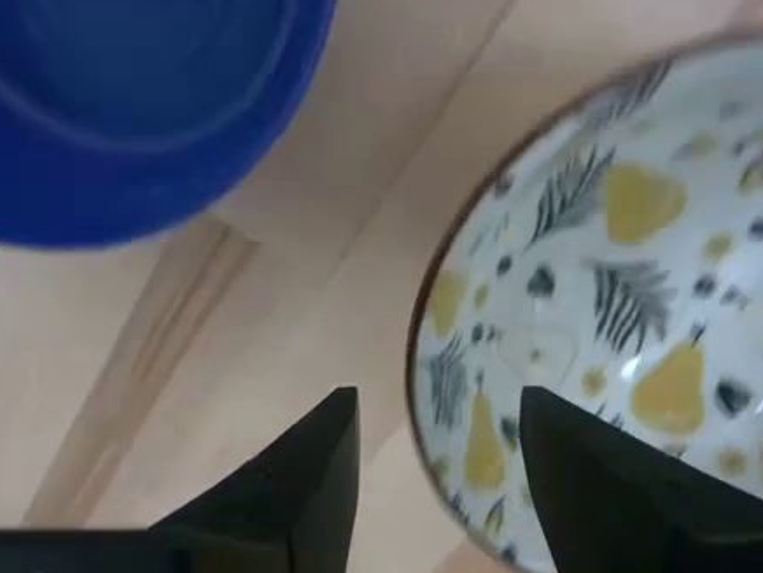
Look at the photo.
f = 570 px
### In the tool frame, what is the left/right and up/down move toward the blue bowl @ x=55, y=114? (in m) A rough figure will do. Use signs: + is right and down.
(-0.09, -0.05)

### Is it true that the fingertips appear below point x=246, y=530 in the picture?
no

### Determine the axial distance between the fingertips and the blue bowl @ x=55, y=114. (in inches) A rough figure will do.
2

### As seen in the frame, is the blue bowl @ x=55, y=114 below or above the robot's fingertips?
above

